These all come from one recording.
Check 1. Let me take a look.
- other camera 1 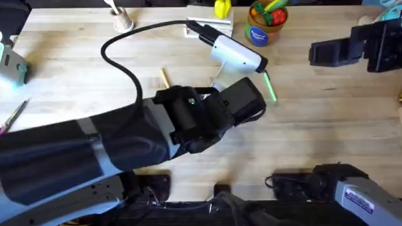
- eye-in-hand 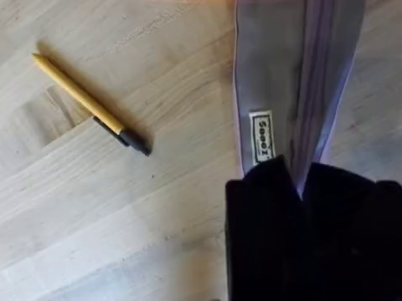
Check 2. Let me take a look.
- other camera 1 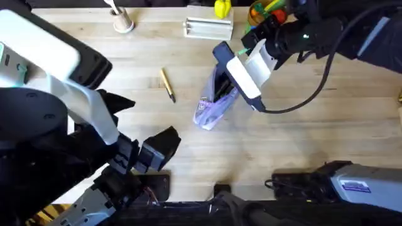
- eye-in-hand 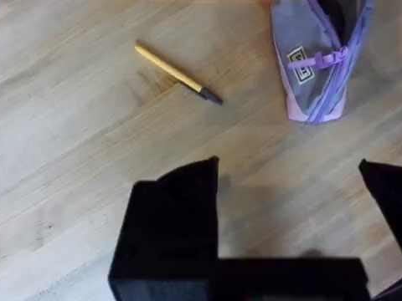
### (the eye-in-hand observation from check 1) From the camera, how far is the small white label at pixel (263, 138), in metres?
0.20 m.

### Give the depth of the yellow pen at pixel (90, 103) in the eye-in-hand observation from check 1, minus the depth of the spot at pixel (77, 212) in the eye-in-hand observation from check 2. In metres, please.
-0.11 m.

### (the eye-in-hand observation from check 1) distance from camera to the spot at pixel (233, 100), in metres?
0.27 m.

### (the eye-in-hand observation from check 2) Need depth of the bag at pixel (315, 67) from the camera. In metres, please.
0.34 m.

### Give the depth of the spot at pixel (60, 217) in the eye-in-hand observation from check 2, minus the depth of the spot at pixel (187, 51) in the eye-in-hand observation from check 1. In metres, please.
0.13 m.

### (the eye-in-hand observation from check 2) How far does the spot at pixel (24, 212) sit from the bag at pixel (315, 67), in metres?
0.41 m.

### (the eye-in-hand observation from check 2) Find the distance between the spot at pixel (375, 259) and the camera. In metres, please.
0.36 m.

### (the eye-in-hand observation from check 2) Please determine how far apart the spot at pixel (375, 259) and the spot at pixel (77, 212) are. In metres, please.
0.38 m.

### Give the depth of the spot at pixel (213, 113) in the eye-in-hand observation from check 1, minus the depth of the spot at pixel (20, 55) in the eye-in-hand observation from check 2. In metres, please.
-0.18 m.

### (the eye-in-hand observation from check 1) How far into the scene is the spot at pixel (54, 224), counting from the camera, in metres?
0.33 m.

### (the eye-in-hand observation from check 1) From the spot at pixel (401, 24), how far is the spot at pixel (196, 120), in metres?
0.18 m.

